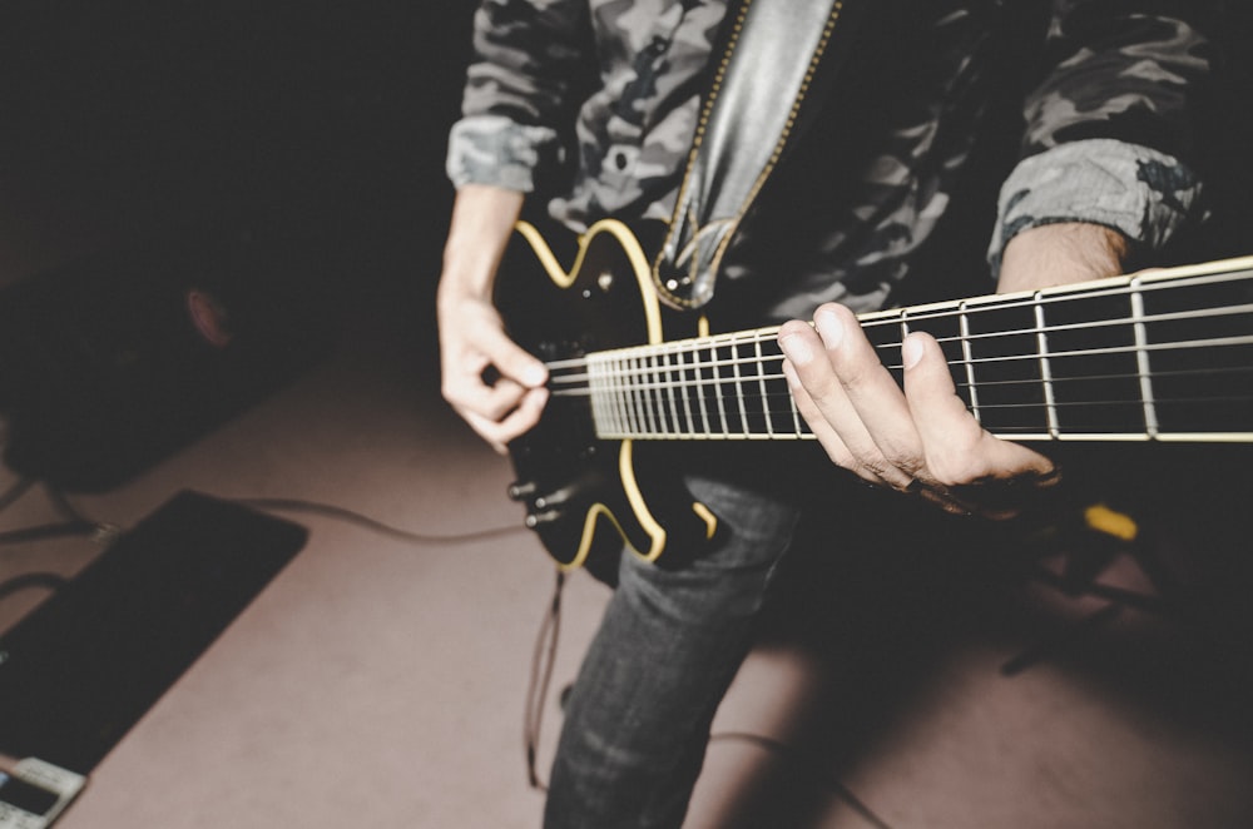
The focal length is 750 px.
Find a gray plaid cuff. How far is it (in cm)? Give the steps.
Pixel: (1098, 193)
Endpoints: (1000, 198), (1198, 185)
Size in pixels = sqrt((1198 - 1000)^2 + (198 - 185)^2) = 198 px
Physical size ≈ 12.7 cm
Distance = focal length * physical size / size in pixels = 750 * 12.7 / 198 = 48.1 cm
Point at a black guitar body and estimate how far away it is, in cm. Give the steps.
Pixel: (566, 438)
Endpoints: (569, 233), (612, 581)
Size in pixels = sqrt((612 - 569)^2 + (581 - 233)^2) = 351 px
Physical size ≈ 33.4 cm
Distance = focal length * physical size / size in pixels = 750 * 33.4 / 351 = 71.4 cm
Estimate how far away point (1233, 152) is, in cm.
69.8
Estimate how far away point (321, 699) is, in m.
1.002
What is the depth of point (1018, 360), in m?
0.358
